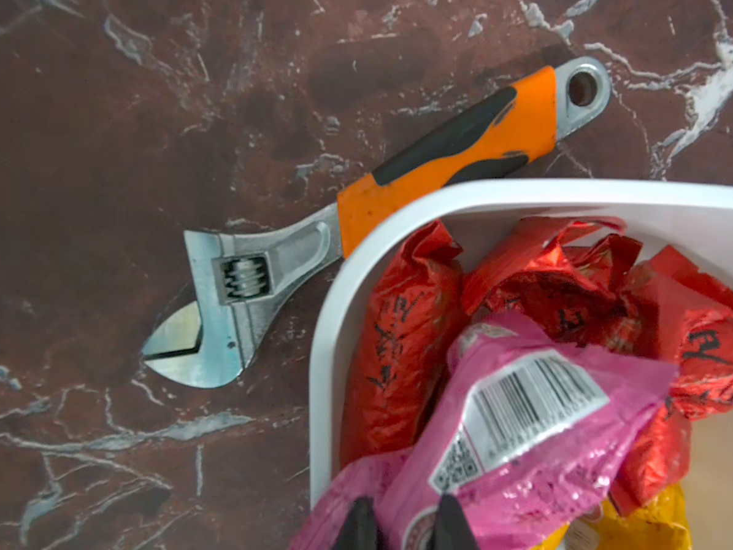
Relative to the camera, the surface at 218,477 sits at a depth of 18.1 cm.
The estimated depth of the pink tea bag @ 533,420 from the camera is 8.8 cm.
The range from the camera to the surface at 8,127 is 15.9 cm.
